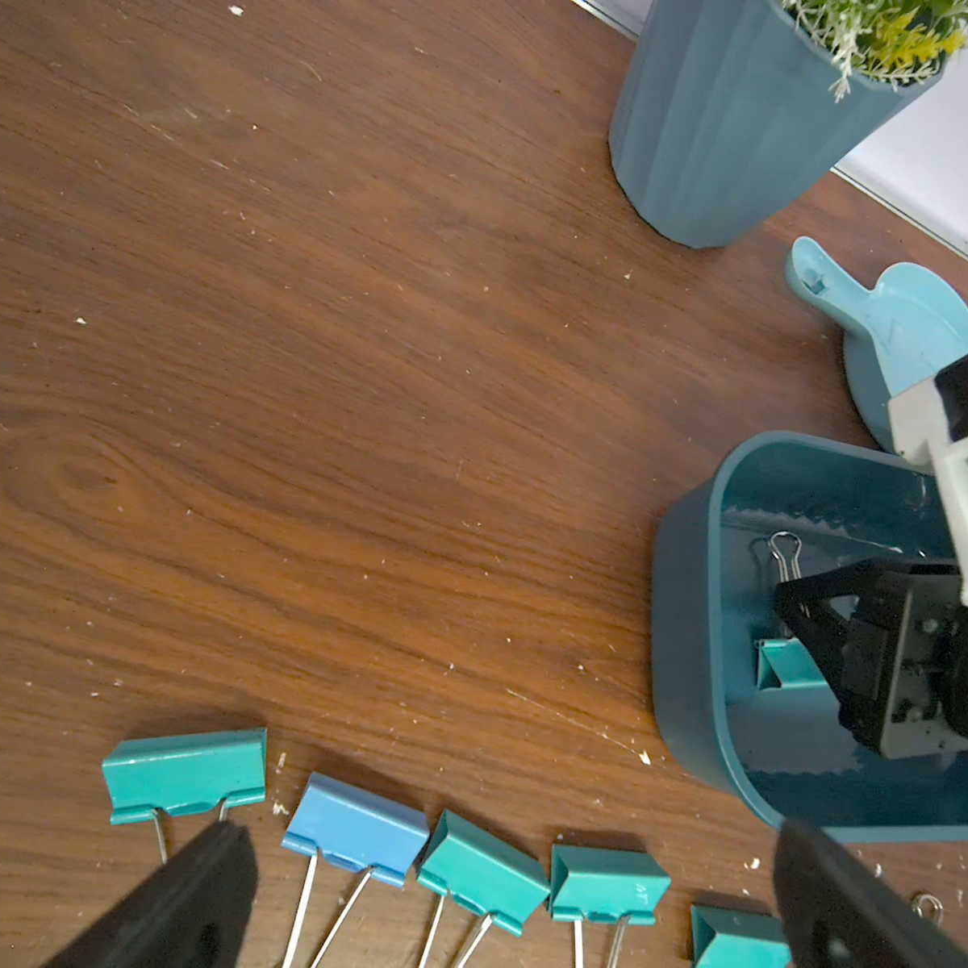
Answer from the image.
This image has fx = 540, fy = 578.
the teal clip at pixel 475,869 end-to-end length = 54 millimeters.
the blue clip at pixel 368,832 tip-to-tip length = 51 millimeters.
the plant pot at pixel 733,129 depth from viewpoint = 264 millimeters.
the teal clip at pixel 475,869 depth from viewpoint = 226 millimeters.
